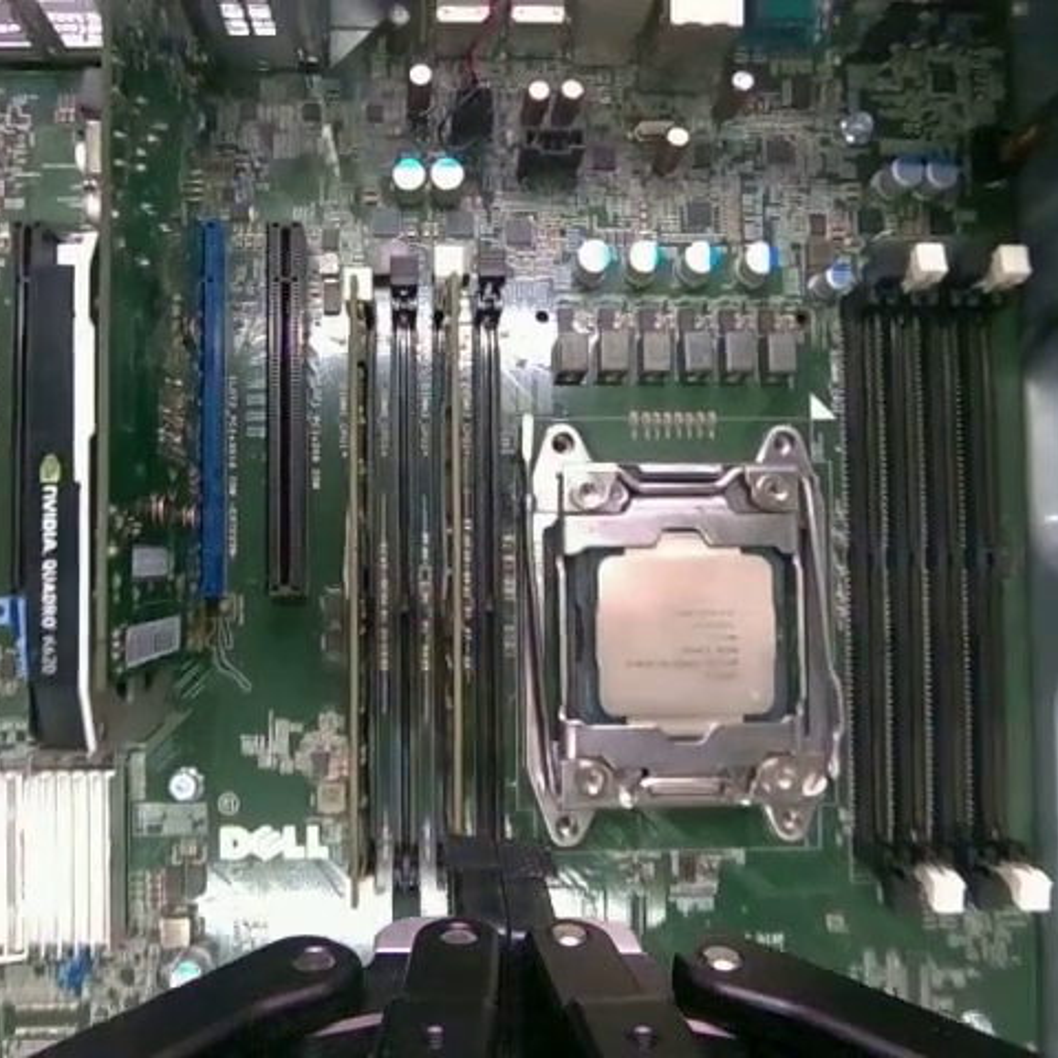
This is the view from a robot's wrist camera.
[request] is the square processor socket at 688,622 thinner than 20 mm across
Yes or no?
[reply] no
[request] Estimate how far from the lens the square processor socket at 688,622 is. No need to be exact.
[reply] 209 mm
